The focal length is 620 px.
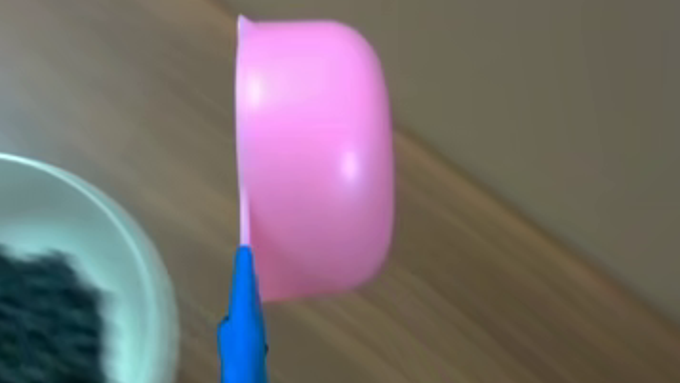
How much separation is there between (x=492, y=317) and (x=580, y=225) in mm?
101

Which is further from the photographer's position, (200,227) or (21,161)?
(200,227)

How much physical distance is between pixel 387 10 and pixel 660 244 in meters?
0.241

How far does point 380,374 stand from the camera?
0.373m

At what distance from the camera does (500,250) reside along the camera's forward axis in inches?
17.86

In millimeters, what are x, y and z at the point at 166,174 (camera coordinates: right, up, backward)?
(-116, 11, -404)

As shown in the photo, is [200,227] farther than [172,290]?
Yes

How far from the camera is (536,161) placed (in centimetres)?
45.2

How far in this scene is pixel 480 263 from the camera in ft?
1.450

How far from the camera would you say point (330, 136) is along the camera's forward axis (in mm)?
137

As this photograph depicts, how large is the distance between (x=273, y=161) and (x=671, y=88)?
1.040ft

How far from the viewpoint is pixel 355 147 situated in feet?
0.454

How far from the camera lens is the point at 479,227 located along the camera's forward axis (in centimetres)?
45.9

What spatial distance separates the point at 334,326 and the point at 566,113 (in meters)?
0.200

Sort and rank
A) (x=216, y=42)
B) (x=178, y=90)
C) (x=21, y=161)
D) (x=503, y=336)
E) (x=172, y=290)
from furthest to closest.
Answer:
(x=216, y=42) > (x=178, y=90) > (x=503, y=336) > (x=172, y=290) > (x=21, y=161)

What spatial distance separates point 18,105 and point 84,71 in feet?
0.179

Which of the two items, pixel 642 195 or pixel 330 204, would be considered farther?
pixel 642 195

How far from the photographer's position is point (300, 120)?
0.137m

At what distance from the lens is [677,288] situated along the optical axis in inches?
17.98

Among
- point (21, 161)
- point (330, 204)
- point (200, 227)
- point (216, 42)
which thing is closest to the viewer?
point (330, 204)

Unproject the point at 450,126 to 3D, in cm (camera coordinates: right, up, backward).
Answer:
(7.8, 4.6, -47.0)

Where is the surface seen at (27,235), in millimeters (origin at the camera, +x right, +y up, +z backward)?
(-157, -21, -292)

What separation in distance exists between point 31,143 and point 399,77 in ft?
0.853
